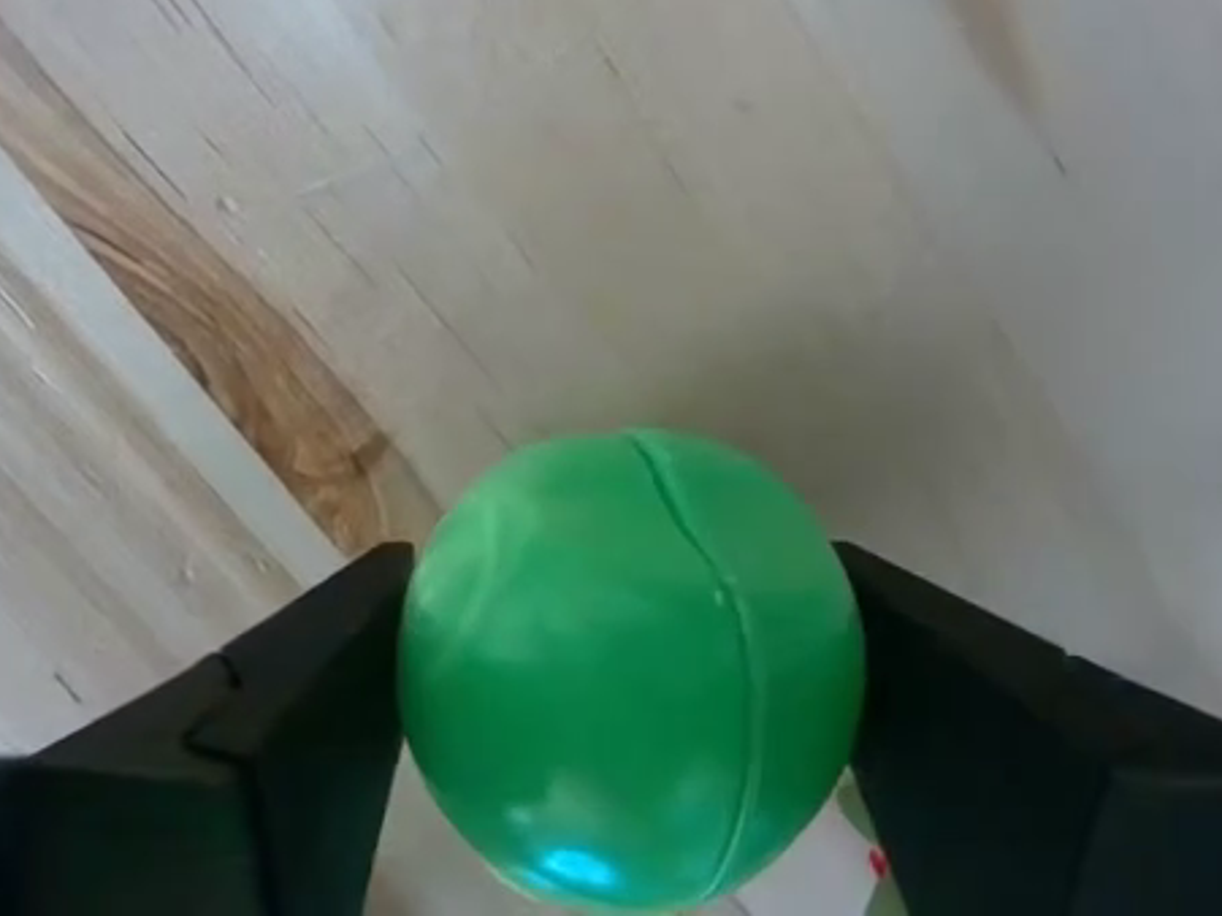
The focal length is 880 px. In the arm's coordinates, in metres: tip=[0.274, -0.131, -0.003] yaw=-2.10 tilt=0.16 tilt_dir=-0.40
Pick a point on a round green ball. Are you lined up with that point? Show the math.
Round green ball: at (632, 635)
Going straight down, the gripper lands at: (632, 588)
Offset right in the image ≈ -0.002 m
Offset up in the image ≈ 0.008 m, ignoring height (the point only appears below the landing spot because of the viewpoint)
Image right, in the arm's axes = (cos(yaw), sin(yaw)) = (cos(-2.10), sin(-2.10)) = (-0.505, -0.863)
Image up, in the arm's axes = (-sin(yaw), cos(yaw)) = (0.863, -0.505)
Move = offset right × image right + offset up × image up = -0.002 × (-0.505, -0.863) + 0.008 × (0.863, -0.505) = (0.008, -0.002) m
Target = tip + move = (0.274, -0.131) + (0.008, -0.002) = (0.282, -0.133) m
Length of the move = √(0.008² + (-0.002)²) = 0.008 m
Lined up (within 0.02 m)? 0.008 < 0.02, so yes
